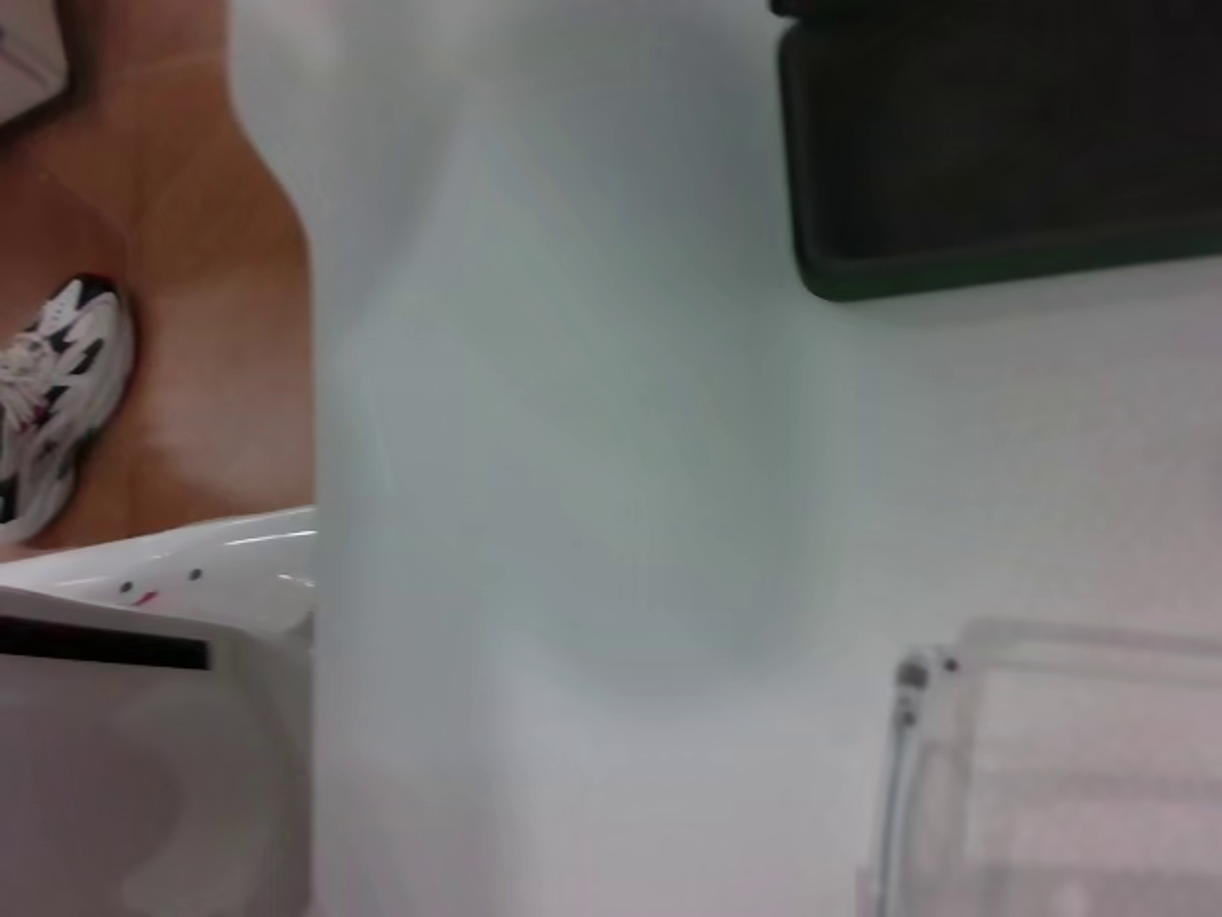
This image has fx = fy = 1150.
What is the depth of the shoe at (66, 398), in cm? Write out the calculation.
Real size ~ 22.7 cm
Edges: (66, 283), (66, 503)
Size in pixels = 503 - 283 = 220 px
Depth = focal length * real size / size in pixels = 1150 * 22.7 / 220 = 118.7 cm
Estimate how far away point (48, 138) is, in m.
1.300
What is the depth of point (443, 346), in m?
0.289
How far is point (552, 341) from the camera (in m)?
0.283
